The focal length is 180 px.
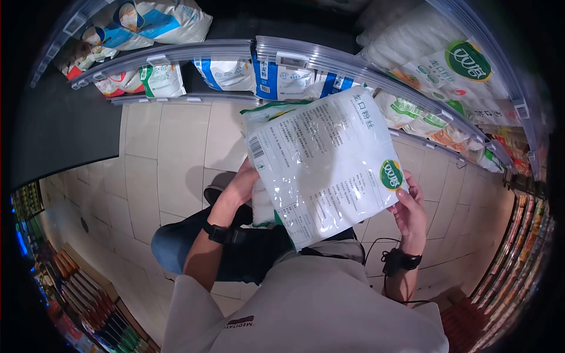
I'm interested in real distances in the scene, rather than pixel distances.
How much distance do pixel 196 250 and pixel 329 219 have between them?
295 mm

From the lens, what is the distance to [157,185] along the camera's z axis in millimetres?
799

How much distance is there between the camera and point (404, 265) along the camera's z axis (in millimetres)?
314

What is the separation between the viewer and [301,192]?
0.311 m

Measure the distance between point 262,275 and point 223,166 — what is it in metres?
0.528

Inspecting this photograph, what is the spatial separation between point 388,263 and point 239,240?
35.6 centimetres

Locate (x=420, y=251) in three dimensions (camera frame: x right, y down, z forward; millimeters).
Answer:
(309, 175, 302)

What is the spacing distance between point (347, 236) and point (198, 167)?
0.714m

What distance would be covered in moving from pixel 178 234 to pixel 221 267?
0.147 m

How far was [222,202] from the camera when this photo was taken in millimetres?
380

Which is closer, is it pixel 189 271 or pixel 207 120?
pixel 189 271

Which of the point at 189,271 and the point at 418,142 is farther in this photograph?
the point at 418,142

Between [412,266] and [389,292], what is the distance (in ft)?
0.292

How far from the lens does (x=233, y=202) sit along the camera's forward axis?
1.284 feet

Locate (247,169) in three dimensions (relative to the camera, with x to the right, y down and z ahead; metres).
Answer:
(-0.086, -0.014, 0.400)

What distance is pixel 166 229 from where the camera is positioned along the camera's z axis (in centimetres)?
38.4

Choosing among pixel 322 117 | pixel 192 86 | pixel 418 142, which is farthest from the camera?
pixel 418 142

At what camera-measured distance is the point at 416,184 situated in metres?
0.326

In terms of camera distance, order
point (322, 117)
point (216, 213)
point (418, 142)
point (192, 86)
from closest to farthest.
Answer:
point (322, 117), point (216, 213), point (192, 86), point (418, 142)

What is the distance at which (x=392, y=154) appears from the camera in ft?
0.985

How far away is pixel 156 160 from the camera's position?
0.772 m

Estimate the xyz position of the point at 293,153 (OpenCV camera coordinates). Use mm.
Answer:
(13, -36, 308)

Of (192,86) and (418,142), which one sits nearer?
(192,86)
